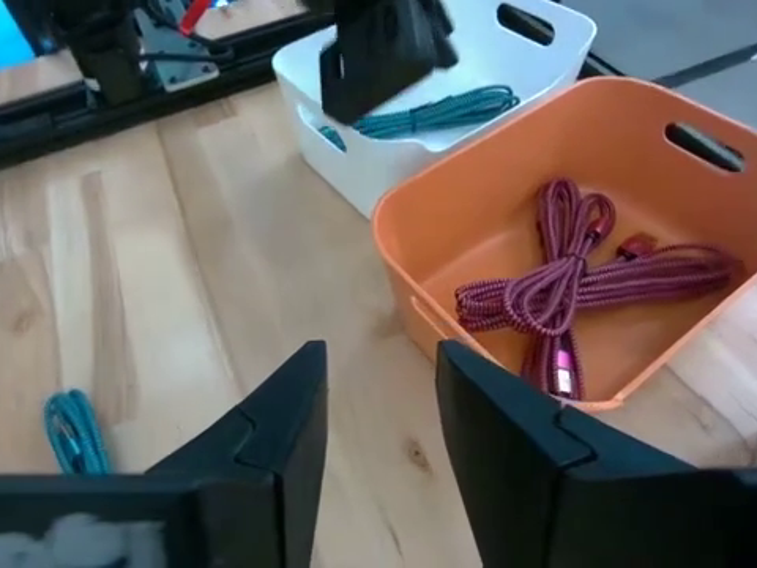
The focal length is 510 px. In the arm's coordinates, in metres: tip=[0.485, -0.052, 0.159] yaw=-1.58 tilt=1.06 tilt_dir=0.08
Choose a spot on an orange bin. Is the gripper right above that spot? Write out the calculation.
Orange bin: at (600, 237)
Going straight down, the gripper lands at: (420, 547)
Offset right in the image ≈ 0.123 m
Offset up in the image ≈ 0.163 m
Image right, in the arm's axes = (cos(yaw), sin(yaw)) = (cos(-1.58), sin(-1.58)) = (-0.009, -1.000)
Image up, in the arm's axes = (-sin(yaw), cos(yaw)) = (1.000, -0.009)
Move = offset right * image right + offset up * image up = 0.123 * (-0.009, -1.000) + 0.163 * (1.000, -0.009) = (0.162, -0.124) m
Target = tip + move = (0.485, -0.052) + (0.162, -0.124) = (0.647, -0.176) m
Distance to move = sqrt(0.162^2 + (-0.124)^2) = 0.204 m
Lined up (within 0.02 m)? 0.204 >= 0.02, so no
